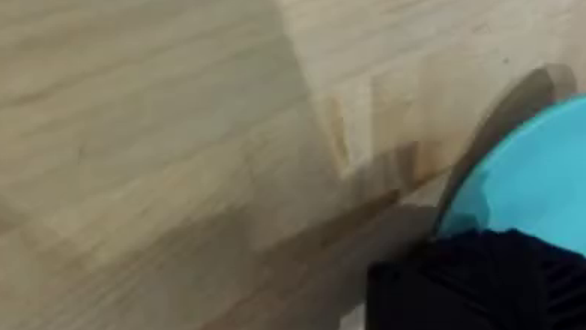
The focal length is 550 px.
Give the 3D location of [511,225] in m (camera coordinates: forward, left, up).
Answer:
(0.192, -0.080, -0.022)

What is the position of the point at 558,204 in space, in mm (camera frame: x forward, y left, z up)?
(196, -100, -15)

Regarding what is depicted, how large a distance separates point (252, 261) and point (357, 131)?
4.1cm

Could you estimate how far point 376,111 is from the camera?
0.140 meters

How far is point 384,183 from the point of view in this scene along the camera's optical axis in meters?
0.156

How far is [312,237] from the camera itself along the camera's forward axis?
0.470ft

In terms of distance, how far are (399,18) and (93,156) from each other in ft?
0.251

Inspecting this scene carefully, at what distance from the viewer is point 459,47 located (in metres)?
0.153

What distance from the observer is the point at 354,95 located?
131 millimetres

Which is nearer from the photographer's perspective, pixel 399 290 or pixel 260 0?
pixel 260 0

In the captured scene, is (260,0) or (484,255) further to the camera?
(484,255)

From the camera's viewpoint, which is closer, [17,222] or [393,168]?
[17,222]

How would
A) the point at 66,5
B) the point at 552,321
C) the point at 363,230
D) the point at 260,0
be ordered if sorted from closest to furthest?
1. the point at 66,5
2. the point at 260,0
3. the point at 552,321
4. the point at 363,230

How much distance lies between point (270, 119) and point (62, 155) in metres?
0.042

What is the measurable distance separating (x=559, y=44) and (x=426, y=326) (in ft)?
0.408

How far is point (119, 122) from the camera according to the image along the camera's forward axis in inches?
3.71

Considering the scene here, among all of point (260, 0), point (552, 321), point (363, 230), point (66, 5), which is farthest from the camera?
point (363, 230)

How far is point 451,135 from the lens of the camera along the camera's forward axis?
17.1 centimetres

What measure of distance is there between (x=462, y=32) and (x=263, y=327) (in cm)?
9.8

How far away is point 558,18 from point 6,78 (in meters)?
0.176

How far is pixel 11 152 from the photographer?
8.5 centimetres

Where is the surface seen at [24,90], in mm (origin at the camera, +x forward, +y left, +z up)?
(83, 38, 10)

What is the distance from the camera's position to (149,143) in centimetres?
10.0
